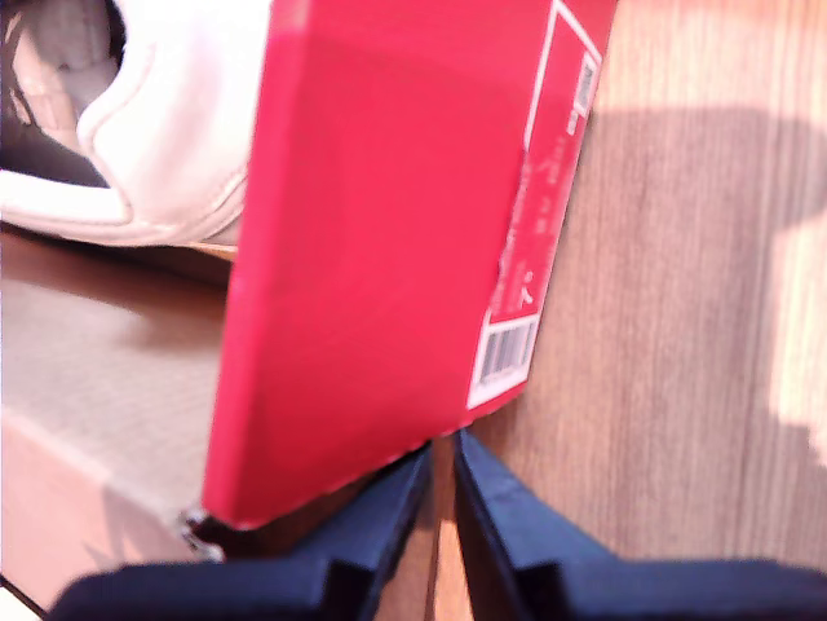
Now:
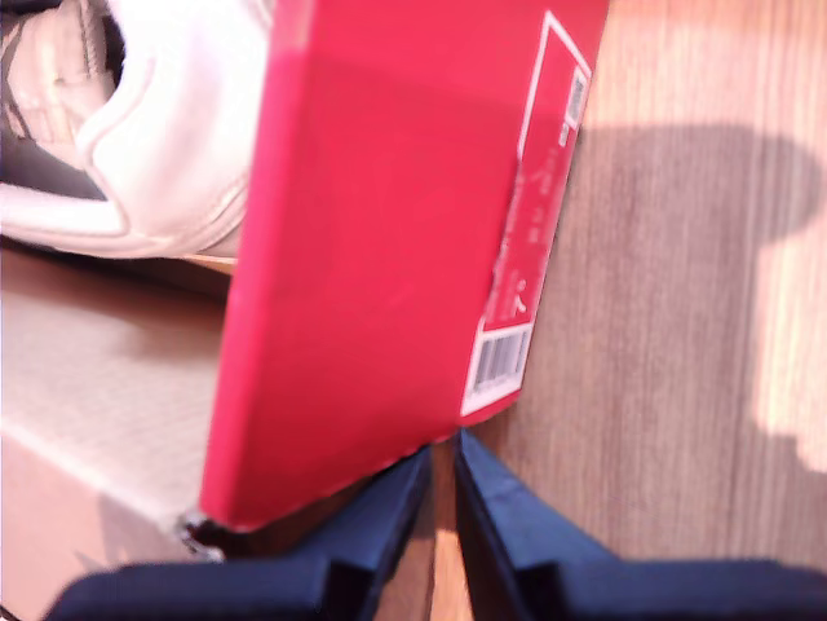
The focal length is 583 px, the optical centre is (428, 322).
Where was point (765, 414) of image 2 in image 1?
[777, 403]
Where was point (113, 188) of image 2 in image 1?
[115, 175]
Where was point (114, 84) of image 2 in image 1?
[116, 70]
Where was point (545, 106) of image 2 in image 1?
[554, 91]
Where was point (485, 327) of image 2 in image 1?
[491, 320]
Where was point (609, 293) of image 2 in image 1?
[619, 279]
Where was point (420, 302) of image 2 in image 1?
[427, 290]
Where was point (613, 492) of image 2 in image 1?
[621, 480]
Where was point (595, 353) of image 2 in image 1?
[604, 341]
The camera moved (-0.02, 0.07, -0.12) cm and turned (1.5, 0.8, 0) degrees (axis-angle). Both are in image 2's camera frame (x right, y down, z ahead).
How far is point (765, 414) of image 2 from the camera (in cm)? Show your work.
Match in image 1: (777, 403)
Lens distortion: small
Without the rotation = (777, 403) rotated by (-1.5, -0.8, 0) degrees = (767, 418)
Shift in y = 418 − 414 = 4 px, too small to triangulate
Depth ≈ 13.0 cm
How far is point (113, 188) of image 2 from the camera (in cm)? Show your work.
Match in image 1: (115, 175)
Lens distortion: small
Without the rotation = (115, 175) rotated by (-1.5, -0.8, 0) degrees = (106, 190)
Shift in x = 106 − 113 = -7 px, too small to triangulate
Depth ≈ 12.2 cm
